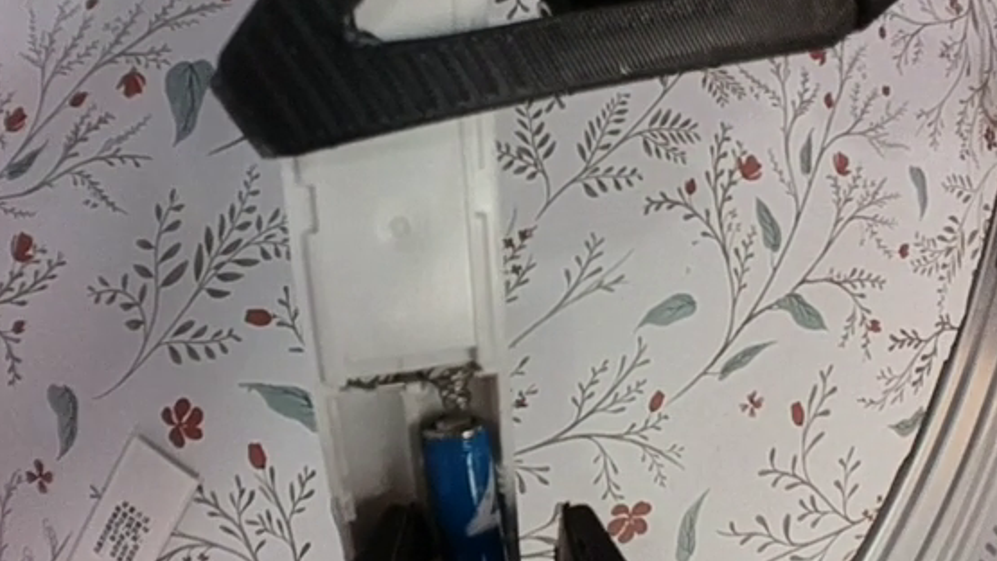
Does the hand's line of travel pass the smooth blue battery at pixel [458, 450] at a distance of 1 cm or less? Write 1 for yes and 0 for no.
0
